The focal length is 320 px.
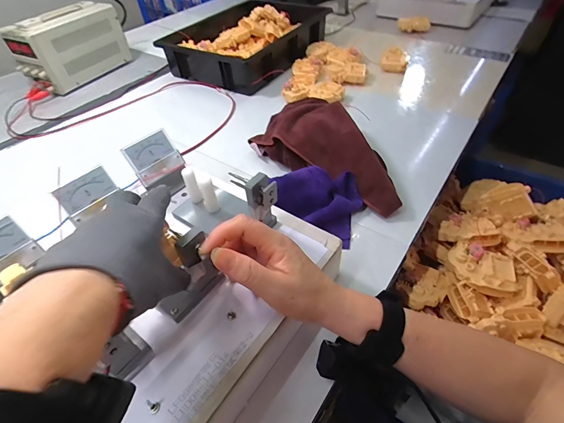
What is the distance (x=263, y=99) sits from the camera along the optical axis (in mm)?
778

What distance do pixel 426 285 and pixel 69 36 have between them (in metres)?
0.994

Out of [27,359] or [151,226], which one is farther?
[151,226]

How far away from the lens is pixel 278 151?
561 mm

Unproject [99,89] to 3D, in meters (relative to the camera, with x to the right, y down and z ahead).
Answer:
(-0.492, -0.328, 0.860)

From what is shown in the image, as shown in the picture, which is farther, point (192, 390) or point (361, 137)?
point (361, 137)

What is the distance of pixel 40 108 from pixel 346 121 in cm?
74.1

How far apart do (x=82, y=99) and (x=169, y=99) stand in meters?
0.235

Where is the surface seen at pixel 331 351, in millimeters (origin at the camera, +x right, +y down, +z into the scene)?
(51, 143, 324)

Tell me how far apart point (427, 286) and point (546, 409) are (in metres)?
0.249

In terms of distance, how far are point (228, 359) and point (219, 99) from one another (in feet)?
2.150

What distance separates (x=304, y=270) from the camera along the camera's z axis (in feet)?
0.910

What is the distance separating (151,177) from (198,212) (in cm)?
8.0

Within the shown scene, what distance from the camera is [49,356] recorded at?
13.3 cm

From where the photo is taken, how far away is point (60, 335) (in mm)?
140

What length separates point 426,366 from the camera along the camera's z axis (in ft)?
0.953

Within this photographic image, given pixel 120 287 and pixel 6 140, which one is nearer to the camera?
pixel 120 287

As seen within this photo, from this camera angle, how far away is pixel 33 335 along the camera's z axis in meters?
0.134

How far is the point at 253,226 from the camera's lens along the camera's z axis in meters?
0.275

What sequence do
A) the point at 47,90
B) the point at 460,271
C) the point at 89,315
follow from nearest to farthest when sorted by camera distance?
the point at 89,315 → the point at 460,271 → the point at 47,90

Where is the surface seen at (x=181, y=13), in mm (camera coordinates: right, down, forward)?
(-516, -1019, 1641)

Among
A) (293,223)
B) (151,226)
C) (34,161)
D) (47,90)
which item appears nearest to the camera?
(151,226)

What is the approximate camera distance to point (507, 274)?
19.15 inches
